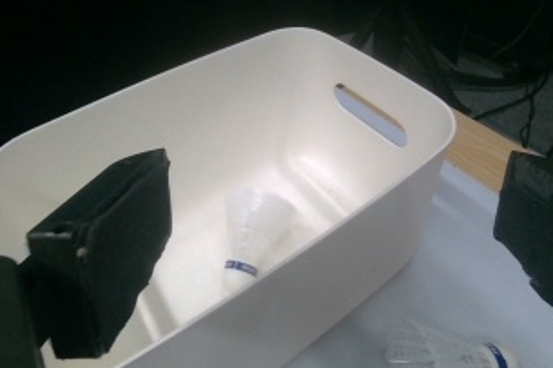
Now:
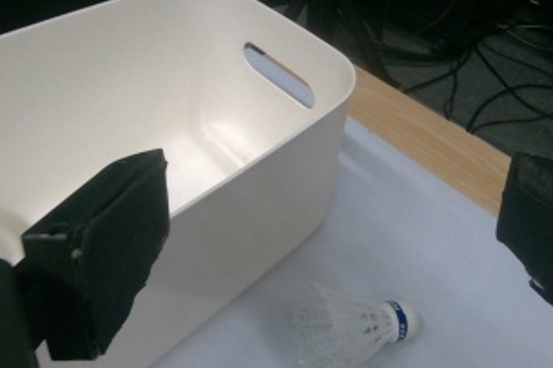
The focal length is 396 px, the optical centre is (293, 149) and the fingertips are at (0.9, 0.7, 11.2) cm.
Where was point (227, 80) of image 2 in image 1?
[316, 119]
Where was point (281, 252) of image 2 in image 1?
[374, 287]
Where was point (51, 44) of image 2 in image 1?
[165, 93]
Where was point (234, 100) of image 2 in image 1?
[322, 137]
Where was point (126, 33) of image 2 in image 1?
[227, 79]
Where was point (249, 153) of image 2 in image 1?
[334, 185]
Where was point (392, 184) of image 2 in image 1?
[481, 221]
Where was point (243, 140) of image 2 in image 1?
[328, 173]
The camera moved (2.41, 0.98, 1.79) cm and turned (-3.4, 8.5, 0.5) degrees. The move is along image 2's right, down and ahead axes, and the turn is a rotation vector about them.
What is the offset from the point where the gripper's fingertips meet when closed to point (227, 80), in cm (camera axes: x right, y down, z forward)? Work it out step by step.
In image 1: (316, 119)
Lens distortion: small
Without the rotation = (316, 119) rotated by (3.4, -8.5, -0.5) degrees = (257, 95)
Shift in x = 257 - 227 = 30 px
Pixels from centre = 257 - 293 = -36 px
Depth = (focal length * move right - pixels from centre * move ahead) / shift = (396 * 2.41 - (-36) * 1.79) / 30 = (954.36 - (-64.44)) / 30 = 1018.8 / 30 = 34.0 cm
Right of the camera = (x - centre x) * depth / focal length = (227 - 293) * 34.0 / 396 = -5.7 cm
Down from the camera = (y - centre y) * depth / focal length = (80 - 149) * 34.0 / 396 = -5.9 cm
From the fingertips = (right, down, depth) - fingertips = (-5.7, -5.9, 34.0) - (0.9, 0.7, 11.2) = (-6.6, -6.6, 22.8) cm
Between the fingers? no
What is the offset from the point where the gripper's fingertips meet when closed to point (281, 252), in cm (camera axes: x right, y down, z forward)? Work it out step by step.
In image 1: (374, 287)
Lens distortion: small
Without the rotation = (374, 287) rotated by (3.4, -8.5, -0.5) degrees = (314, 258)
Shift in x = 314 - 281 = 33 px
Pixels from centre = 314 - 293 = 21 px
Depth = (focal length * move right - pixels from centre * move ahead) / shift = (396 * 2.41 - 21 * 1.79) / 33 = (954.36 - 37.59) / 33 = 916.77 / 33 = 27.8 cm
Right of the camera = (x - centre x) * depth / focal length = (281 - 293) * 27.8 / 396 = -0.8 cm
Down from the camera = (y - centre y) * depth / focal length = (252 - 149) * 27.8 / 396 = 7.2 cm
From the fingertips = (right, down, depth) - fingertips = (-0.8, 7.2, 27.8) - (0.9, 0.7, 11.2) = (-1.7, 6.5, 16.6) cm
Between the fingers? no
